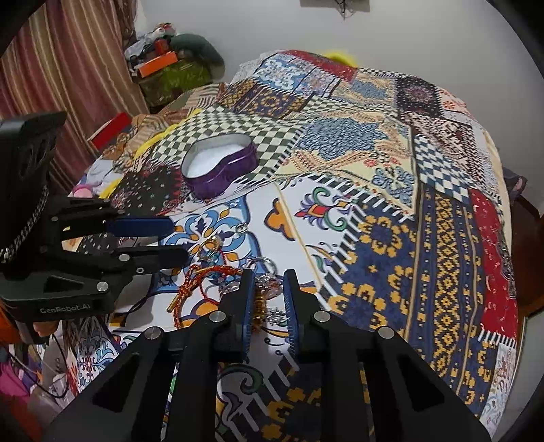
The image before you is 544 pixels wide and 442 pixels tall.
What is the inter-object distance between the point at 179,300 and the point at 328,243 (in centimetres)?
11.2

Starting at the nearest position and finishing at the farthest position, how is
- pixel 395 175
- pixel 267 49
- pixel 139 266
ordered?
pixel 139 266, pixel 395 175, pixel 267 49

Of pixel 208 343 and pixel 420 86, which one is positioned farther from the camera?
pixel 420 86

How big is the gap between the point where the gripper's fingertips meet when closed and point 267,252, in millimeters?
26

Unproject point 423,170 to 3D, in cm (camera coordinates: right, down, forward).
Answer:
(20.2, -7.0, 20.7)

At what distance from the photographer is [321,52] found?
94.1cm

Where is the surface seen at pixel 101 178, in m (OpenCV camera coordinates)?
(-0.635, -0.179, 0.616)

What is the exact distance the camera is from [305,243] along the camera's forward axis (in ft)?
0.495

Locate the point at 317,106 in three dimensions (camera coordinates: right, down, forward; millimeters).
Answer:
(117, -268, 410)

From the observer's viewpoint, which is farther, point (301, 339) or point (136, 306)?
point (136, 306)

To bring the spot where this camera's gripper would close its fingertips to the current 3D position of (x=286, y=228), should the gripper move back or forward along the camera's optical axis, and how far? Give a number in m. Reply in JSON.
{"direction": "forward", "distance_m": 0.032}

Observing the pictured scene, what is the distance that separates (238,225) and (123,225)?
96mm

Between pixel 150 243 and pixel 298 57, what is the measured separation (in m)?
0.652

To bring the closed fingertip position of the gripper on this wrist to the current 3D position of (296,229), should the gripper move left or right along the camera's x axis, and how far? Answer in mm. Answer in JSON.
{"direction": "right", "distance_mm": 23}

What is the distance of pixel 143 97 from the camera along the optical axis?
51.98 inches

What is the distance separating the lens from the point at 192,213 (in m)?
0.197

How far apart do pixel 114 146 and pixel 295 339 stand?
3.452ft

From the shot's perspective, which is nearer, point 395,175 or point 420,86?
point 395,175

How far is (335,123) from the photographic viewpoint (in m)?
0.291

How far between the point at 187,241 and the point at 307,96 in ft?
1.448

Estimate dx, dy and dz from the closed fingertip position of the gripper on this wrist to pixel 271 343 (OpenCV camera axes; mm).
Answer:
(2, 29, -25)

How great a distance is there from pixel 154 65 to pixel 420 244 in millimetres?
1661

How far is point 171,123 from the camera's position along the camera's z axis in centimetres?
84.5

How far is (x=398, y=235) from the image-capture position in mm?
152

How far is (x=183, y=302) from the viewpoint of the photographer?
12.5 cm

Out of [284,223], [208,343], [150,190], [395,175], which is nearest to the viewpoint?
[208,343]

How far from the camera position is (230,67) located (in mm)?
1310
